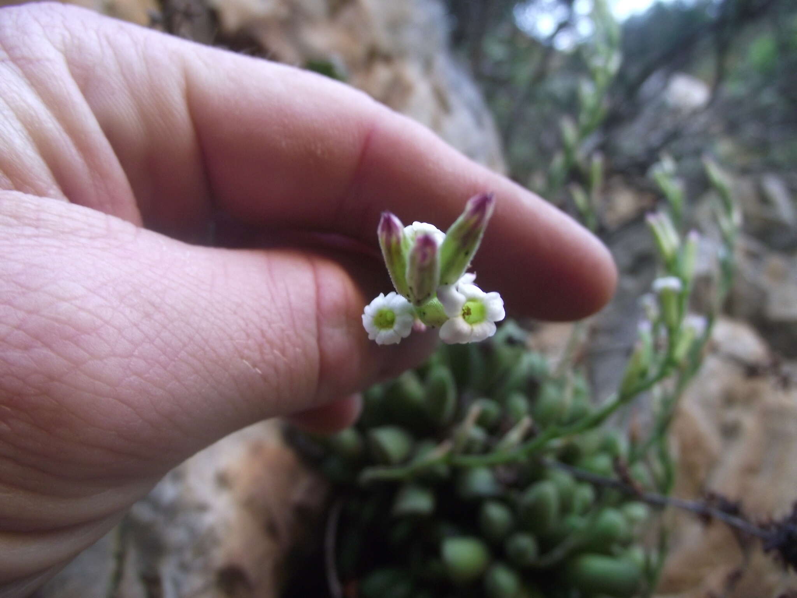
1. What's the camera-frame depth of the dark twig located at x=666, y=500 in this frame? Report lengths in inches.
8.8 inches.
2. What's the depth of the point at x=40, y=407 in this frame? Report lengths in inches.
5.4 inches.
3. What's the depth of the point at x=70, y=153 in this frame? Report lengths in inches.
6.6 inches.
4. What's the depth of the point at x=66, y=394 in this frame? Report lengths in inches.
5.4 inches.
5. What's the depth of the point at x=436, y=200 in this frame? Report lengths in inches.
8.4 inches.
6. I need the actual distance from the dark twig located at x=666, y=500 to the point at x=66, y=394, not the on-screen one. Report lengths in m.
0.178 metres.
